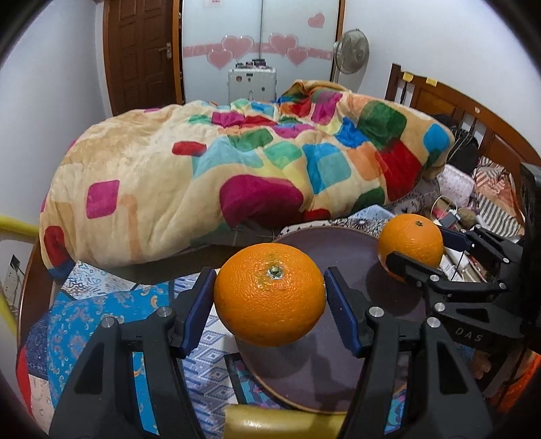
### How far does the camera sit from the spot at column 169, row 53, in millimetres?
1502 millimetres, roughly.

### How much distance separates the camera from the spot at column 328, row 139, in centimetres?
About 53 centimetres from the camera.

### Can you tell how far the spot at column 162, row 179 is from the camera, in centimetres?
Its depth is about 36 centimetres.

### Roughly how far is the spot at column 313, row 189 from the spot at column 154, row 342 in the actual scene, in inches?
It comes to 16 inches.

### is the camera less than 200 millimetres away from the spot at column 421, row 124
No.

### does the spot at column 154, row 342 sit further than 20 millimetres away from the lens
Yes.

